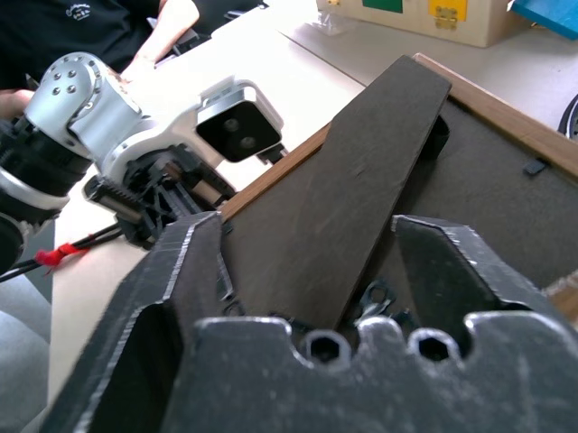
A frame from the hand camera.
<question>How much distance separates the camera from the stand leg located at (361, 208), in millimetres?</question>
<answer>153 millimetres</answer>
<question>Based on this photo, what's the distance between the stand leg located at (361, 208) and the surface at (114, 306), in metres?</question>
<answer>0.112 metres</answer>
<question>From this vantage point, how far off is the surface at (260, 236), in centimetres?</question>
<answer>19.0 centimetres</answer>
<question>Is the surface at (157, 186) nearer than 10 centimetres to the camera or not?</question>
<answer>No</answer>
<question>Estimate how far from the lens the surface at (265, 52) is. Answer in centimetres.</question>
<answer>53.7 centimetres</answer>
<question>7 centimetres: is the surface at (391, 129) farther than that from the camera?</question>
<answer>Yes</answer>
